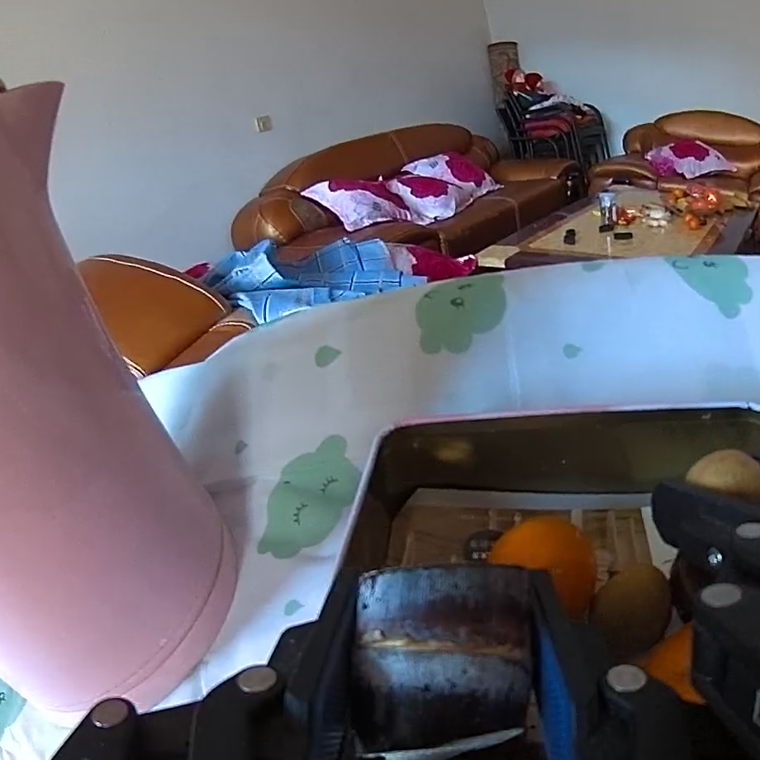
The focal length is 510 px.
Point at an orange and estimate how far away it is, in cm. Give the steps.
Position in the image: (546, 541)
Opposite edges: (510, 529), (594, 585)
Size in pixels = √((594 − 510)² + (585 − 529)²) = 101 px
True size ≈ 3.2 cm
Distance from the camera = focal length × true size / size in pixels = 510 × 3.2 / 101 = 16.2 cm
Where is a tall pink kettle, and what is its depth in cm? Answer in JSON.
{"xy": [41, 590], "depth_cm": 12.5}
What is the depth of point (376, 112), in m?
2.68
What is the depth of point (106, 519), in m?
0.14
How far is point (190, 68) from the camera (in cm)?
169.8
